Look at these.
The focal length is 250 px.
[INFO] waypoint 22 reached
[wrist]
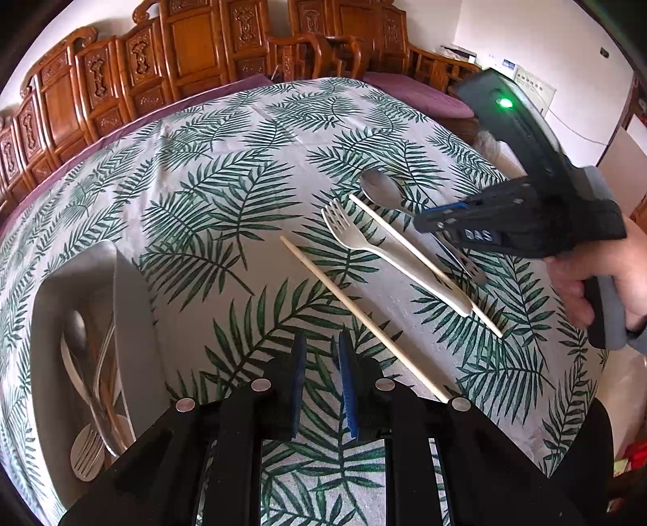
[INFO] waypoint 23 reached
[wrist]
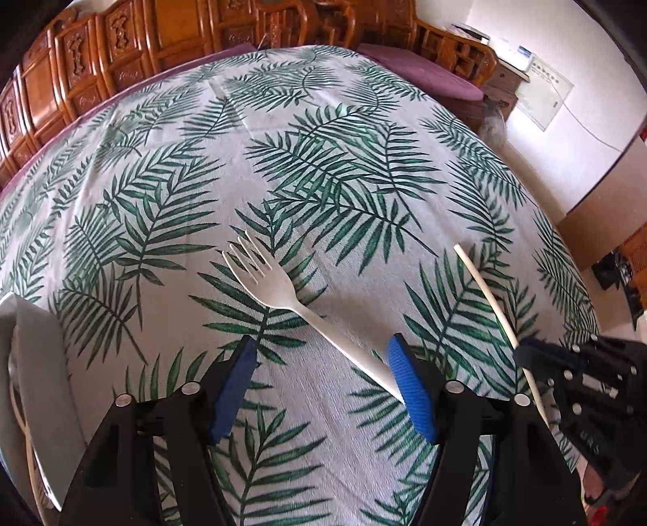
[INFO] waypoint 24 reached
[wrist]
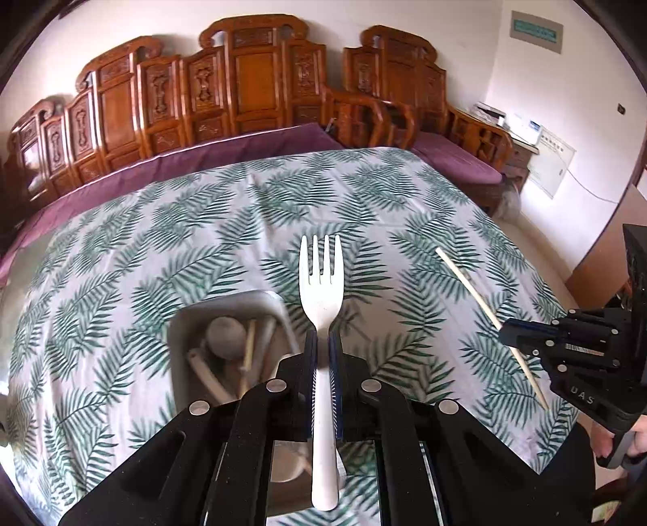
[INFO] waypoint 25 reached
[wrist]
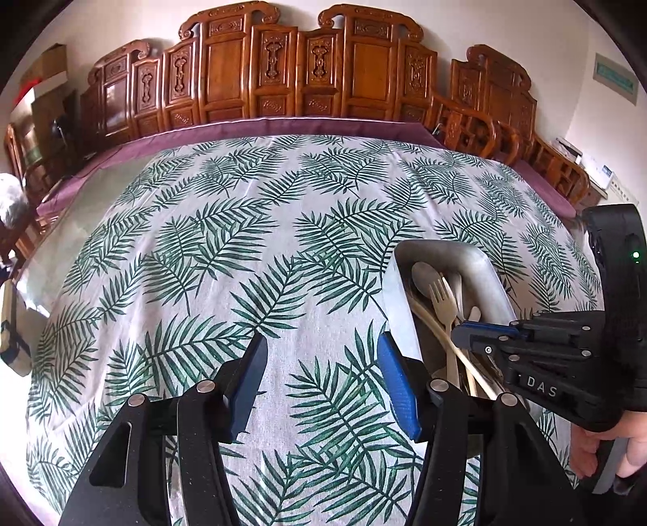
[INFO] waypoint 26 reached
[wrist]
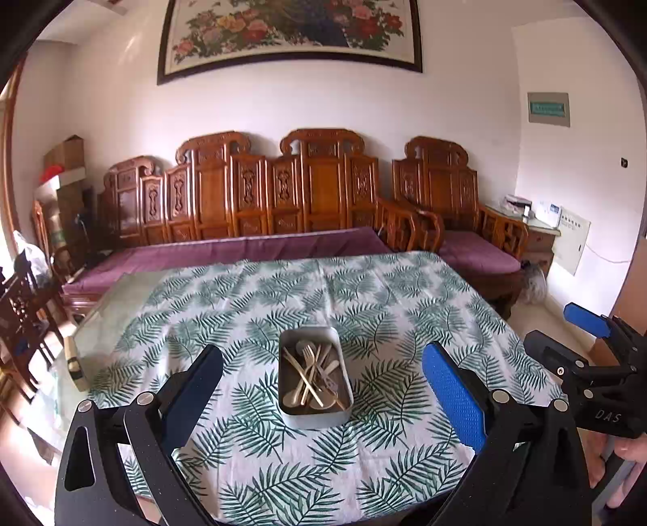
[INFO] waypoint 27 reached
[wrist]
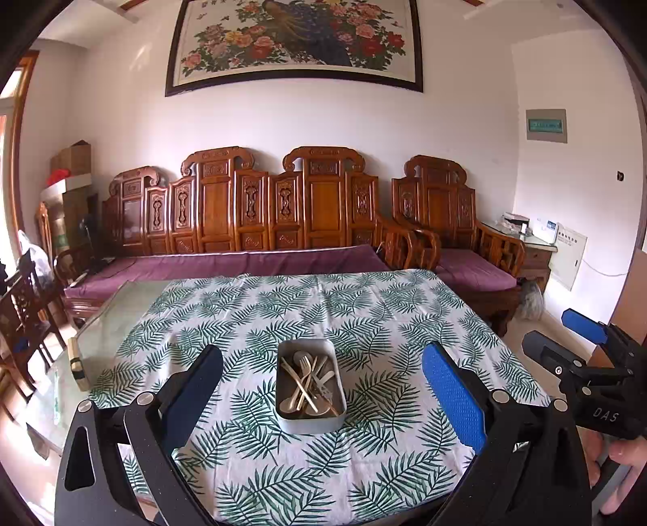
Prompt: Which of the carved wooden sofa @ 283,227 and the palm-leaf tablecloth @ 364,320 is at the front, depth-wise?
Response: the palm-leaf tablecloth

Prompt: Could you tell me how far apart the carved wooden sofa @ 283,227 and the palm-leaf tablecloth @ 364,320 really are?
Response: 100.2 cm

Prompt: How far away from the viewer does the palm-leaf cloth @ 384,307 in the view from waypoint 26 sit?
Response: 67.1 cm

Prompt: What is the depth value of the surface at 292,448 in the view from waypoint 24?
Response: 17.2 cm

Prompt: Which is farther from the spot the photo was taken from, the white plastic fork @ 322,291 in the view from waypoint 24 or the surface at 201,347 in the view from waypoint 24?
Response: the surface at 201,347 in the view from waypoint 24

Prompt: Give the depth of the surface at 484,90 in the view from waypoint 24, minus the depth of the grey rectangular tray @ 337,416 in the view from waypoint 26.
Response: 86.5 cm

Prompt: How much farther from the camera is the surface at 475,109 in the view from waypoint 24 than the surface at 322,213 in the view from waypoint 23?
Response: 106.4 cm

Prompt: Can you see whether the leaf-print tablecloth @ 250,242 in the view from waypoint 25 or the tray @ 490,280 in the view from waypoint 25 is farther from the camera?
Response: the leaf-print tablecloth

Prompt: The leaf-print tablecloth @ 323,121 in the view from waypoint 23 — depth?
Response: 22.5 cm

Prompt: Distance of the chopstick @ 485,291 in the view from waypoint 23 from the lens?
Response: 15.6 cm

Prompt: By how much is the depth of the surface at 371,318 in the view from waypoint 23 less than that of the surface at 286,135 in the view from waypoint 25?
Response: 39.4 cm

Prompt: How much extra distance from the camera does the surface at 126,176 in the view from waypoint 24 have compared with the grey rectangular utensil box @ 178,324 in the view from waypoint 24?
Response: 53.5 cm

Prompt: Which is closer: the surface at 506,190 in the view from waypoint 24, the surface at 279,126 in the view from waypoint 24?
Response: the surface at 279,126 in the view from waypoint 24

